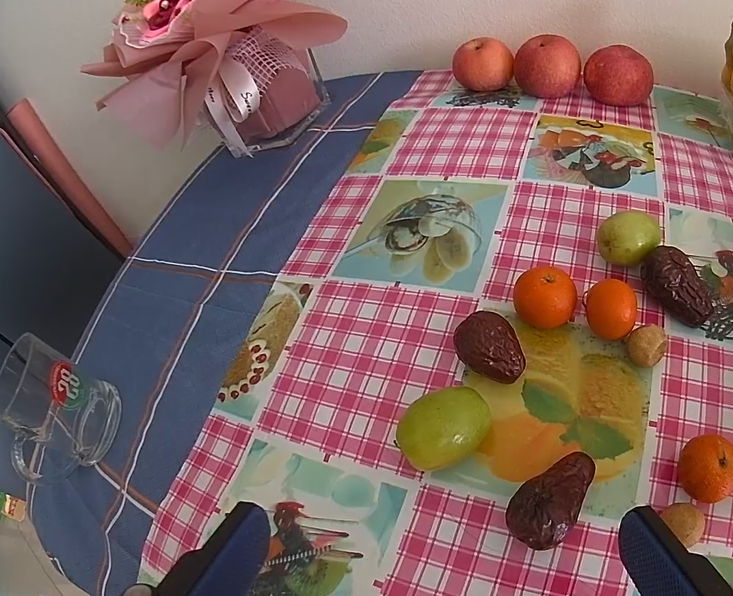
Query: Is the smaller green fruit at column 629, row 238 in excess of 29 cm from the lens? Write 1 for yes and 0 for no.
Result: 0
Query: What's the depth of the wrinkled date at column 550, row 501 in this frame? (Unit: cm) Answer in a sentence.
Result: I'd say 15.6 cm.
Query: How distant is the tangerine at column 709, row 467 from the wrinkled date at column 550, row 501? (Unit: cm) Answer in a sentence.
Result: It's about 8.4 cm.
